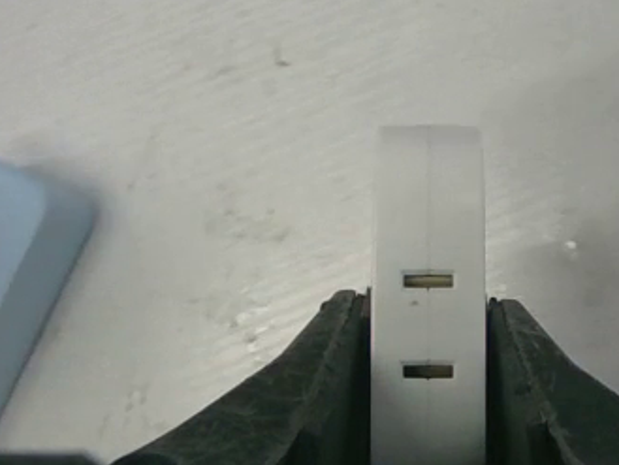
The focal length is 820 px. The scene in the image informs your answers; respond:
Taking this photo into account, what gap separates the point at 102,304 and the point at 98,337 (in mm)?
11

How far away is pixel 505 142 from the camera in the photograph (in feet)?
0.79

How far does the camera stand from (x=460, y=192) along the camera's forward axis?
0.12m

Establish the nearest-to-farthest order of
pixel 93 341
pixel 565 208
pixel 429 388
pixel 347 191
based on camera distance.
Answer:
1. pixel 429 388
2. pixel 565 208
3. pixel 347 191
4. pixel 93 341

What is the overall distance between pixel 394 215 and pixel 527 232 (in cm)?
12.9

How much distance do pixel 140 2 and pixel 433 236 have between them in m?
0.21

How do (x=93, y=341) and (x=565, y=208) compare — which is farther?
(x=93, y=341)

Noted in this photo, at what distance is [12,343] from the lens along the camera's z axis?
274 millimetres

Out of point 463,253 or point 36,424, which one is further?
point 36,424

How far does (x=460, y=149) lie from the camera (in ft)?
0.39

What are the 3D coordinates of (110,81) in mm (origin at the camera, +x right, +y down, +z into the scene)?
(-67, -52, 292)

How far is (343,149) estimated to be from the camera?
259 mm

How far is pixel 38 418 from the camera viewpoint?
0.28m

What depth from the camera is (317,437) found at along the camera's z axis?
85 millimetres

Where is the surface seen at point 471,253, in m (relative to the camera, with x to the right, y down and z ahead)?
(0.023, 0.003, 0.116)

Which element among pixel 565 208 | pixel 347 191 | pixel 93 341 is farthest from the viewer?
pixel 93 341

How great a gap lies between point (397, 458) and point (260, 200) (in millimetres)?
160

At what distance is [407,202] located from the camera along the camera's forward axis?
0.386 feet

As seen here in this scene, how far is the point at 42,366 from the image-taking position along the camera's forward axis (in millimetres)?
286

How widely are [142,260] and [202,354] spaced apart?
38 millimetres

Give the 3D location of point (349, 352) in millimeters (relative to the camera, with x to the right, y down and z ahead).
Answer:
(6, 16, 113)

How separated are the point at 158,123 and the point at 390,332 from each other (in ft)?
0.61
